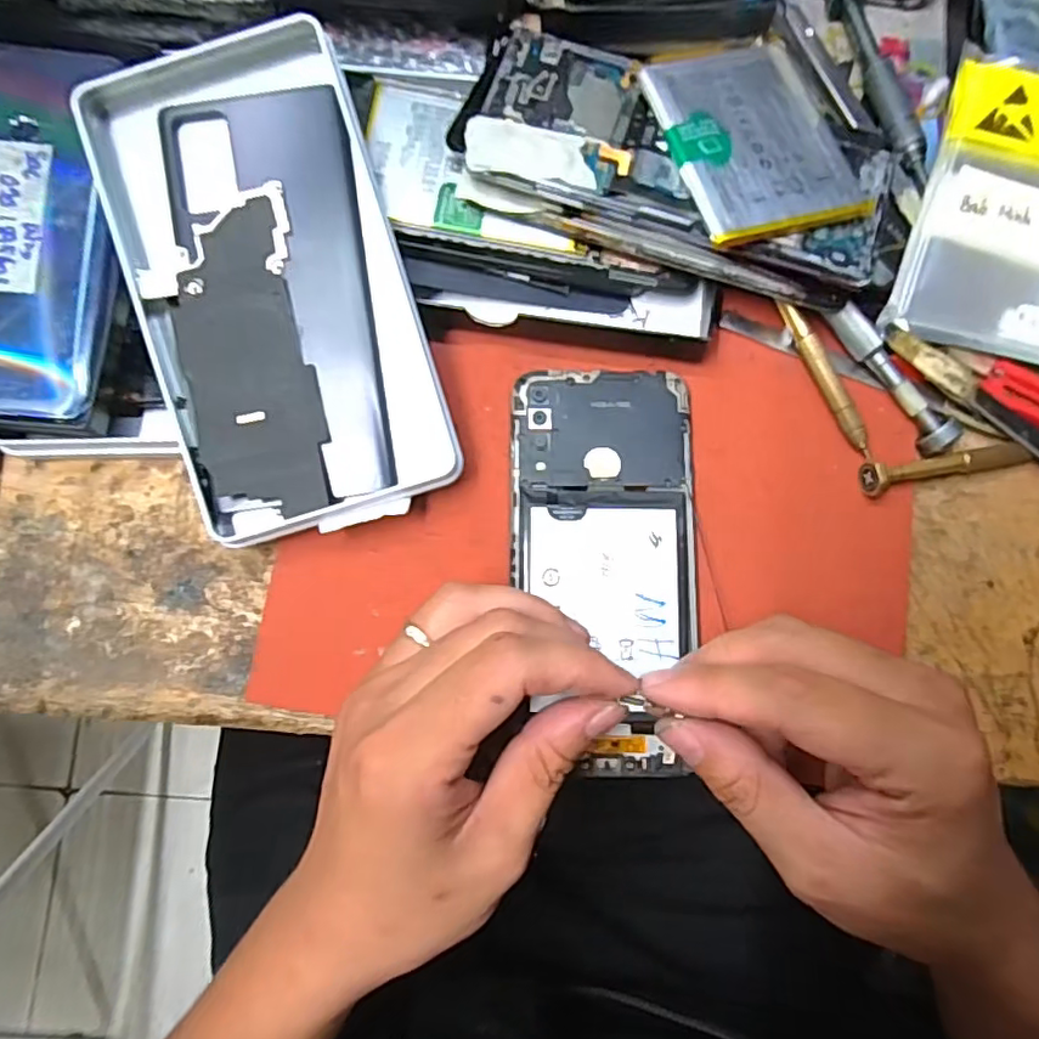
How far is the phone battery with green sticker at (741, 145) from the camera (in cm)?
26.1
